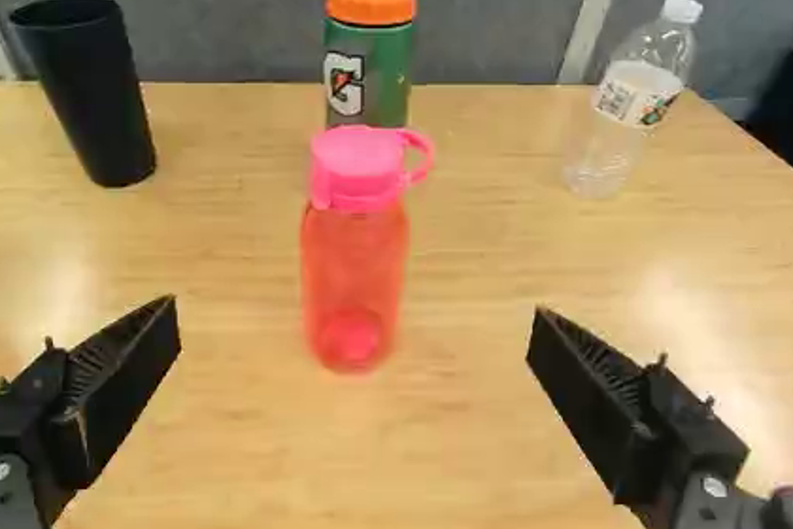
Which way should the camera pan to bring the black cup to the centre of the view, left or right? -> left
If you cut the picture in two and binned the half with the black cup, which half, right or left, did you bin? -> left
Reading the image from its top edge downward, does the pink bottle at x=355, y=221 come after the black cup? -> yes
